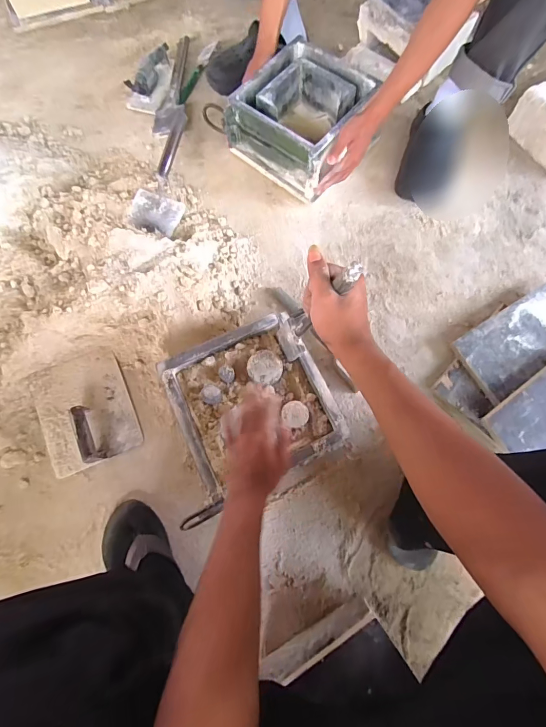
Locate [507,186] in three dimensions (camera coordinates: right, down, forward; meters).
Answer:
(0.509, -0.383, 0.846)

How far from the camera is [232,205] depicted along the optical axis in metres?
0.852

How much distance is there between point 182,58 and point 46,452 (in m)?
0.962

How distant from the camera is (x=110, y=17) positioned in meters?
1.033

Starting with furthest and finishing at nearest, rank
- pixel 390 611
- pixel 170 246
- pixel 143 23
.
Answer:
pixel 143 23 > pixel 170 246 > pixel 390 611

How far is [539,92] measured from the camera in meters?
0.802

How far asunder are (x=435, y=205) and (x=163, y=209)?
579mm

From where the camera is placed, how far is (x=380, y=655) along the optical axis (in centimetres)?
47.0

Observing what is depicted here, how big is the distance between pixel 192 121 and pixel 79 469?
0.806m

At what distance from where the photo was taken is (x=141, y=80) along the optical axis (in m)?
0.907

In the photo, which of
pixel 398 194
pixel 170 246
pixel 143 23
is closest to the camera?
pixel 170 246

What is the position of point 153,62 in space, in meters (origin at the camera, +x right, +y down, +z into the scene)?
(-0.284, -0.713, 0.925)

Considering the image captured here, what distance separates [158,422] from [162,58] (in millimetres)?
866

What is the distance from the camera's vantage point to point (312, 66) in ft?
2.548

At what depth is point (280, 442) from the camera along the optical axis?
550 mm

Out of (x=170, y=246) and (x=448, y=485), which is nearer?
(x=448, y=485)

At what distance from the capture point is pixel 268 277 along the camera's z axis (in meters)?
0.812

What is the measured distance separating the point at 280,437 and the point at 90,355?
0.431 metres

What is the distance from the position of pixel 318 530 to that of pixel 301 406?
23.6cm

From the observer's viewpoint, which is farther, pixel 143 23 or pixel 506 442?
pixel 143 23

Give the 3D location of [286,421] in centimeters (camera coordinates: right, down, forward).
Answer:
(2.1, 9.2, 61.7)

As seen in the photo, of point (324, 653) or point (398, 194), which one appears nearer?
point (324, 653)

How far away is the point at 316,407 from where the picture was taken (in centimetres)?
63.8
